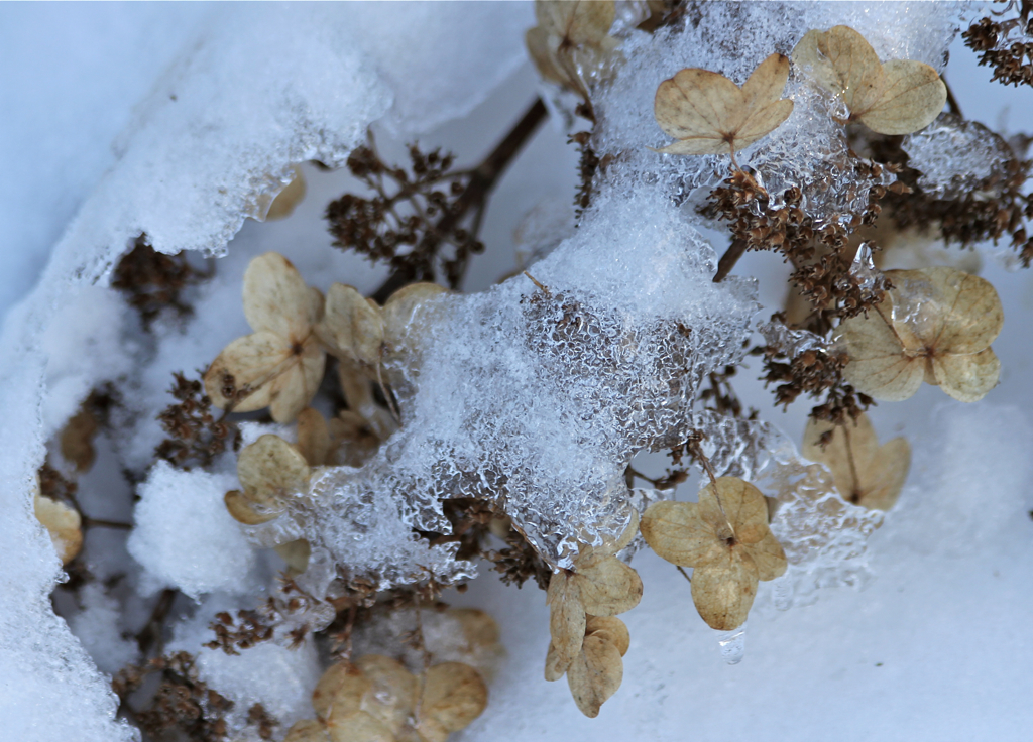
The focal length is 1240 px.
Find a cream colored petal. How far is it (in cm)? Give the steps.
Pixel: (879, 359)
Opposite edges: (848, 319), (907, 397)
Apparent span = √((907 - 848)² + (397 - 319)²) = 98 px
True span ≈ 1.7 cm
Distance from the camera = focal length · true span / apparent span = 1240 · 1.7 / 98 = 21.5 cm
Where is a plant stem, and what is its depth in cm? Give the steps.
Pixel: (475, 189)
Opposite edges: (378, 302), (544, 104)
Apparent span = √((544 - 378)² + (302 - 104)²) = 258 px
True span ≈ 5.6 cm
Distance from the camera = focal length · true span / apparent span = 1240 · 5.6 / 258 = 26.9 cm
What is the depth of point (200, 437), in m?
0.241
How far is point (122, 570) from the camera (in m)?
0.254
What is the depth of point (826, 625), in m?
0.247
